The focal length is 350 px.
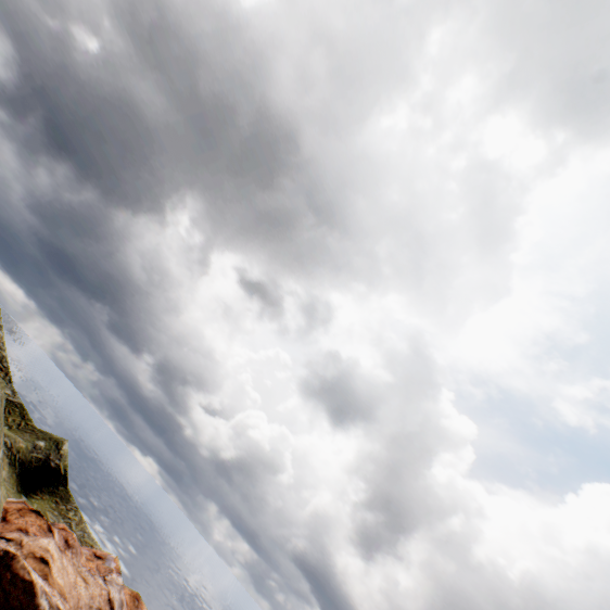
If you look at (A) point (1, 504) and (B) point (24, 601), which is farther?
(A) point (1, 504)

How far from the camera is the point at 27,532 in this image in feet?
78.0

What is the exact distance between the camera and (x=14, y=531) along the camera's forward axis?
23.2 m

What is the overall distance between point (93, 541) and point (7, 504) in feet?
45.2

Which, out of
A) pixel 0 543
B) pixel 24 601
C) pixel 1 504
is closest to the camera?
pixel 24 601

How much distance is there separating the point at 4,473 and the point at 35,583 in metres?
17.2

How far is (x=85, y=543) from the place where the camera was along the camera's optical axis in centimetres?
3460

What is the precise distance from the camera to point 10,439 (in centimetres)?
3468

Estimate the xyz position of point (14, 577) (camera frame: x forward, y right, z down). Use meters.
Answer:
(19.53, -16.04, 15.20)

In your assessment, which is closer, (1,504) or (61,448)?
(1,504)

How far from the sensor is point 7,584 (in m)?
19.2

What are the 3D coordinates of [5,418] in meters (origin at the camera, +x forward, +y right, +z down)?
(40.05, -33.63, 12.91)

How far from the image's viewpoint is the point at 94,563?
29418mm

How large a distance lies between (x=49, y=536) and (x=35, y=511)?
7.99 feet

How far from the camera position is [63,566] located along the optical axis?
80.6 feet

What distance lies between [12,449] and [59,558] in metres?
15.6

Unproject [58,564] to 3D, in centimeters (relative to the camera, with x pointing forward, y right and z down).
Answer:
(2360, -1652, 1755)

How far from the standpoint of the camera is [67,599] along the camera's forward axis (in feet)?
76.8

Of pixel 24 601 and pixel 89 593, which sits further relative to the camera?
pixel 89 593

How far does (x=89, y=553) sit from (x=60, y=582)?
10755mm

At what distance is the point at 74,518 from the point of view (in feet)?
119

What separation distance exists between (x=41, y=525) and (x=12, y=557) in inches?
229

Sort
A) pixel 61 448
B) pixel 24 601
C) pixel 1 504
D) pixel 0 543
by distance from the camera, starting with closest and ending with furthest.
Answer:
pixel 24 601 → pixel 0 543 → pixel 1 504 → pixel 61 448
